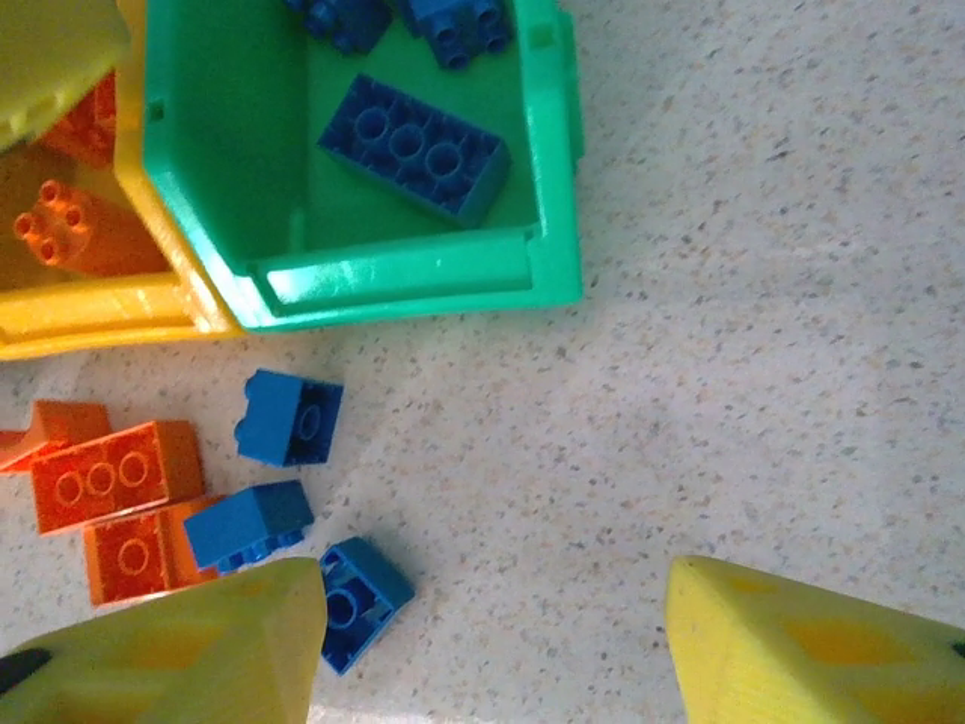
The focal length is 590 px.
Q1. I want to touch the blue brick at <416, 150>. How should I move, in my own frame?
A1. 2.7 cm to the left, 4.8 cm up and 16.3 cm forward to get there.

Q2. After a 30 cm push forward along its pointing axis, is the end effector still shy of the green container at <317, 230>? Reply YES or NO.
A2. NO.

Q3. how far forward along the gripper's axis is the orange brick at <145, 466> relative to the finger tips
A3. About 11.8 cm.

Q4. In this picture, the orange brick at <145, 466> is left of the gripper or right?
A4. I'd say left.

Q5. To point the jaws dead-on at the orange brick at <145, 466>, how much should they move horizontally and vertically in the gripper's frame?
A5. Aligning the claw with the orange brick at <145, 466> in the end effector's frame takes 13.3 cm to the left and 6.3 cm down.

